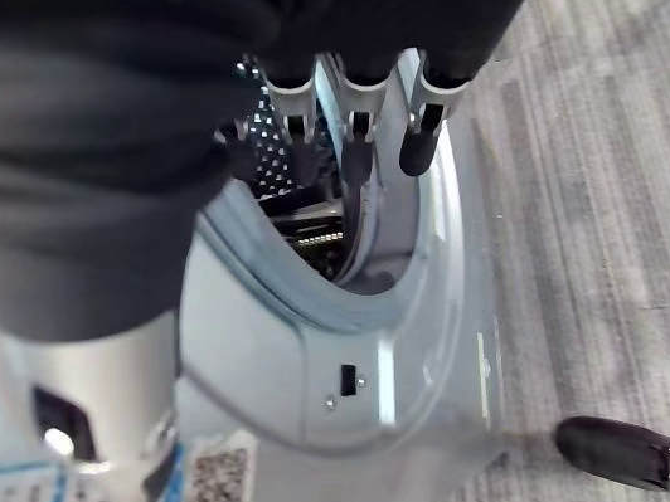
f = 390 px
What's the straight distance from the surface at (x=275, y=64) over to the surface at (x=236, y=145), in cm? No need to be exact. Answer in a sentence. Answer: The actual distance between the surface at (x=275, y=64) and the surface at (x=236, y=145) is close to 3 cm.
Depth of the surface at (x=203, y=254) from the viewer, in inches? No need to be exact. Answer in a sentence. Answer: In this image, the depth of the surface at (x=203, y=254) is roughly 5 in.
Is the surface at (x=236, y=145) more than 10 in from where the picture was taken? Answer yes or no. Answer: No
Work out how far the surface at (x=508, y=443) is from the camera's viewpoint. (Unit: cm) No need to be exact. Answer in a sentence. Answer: In this image, the depth of the surface at (x=508, y=443) is roughly 50 cm.
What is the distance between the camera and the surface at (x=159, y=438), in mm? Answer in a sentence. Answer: The range from the camera to the surface at (x=159, y=438) is 77 mm.
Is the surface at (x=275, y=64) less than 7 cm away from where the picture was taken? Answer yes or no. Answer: No
